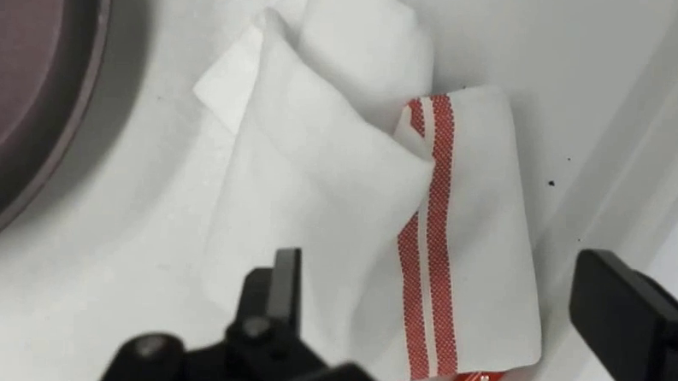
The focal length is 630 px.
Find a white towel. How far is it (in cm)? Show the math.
Location: (420, 283)
Edge pixels: (224, 181), (515, 145)
Apparent span = √((515 − 224)² + (181 − 145)²) = 293 px
Actual span ≈ 13.7 cm
Depth = focal length × actual span / apparent span = 630 × 13.7 / 293 = 29.5 cm
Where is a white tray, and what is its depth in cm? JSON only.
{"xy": [595, 8], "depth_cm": 31.0}
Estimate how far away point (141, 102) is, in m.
0.319
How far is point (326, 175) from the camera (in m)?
0.252
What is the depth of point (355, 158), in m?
0.241
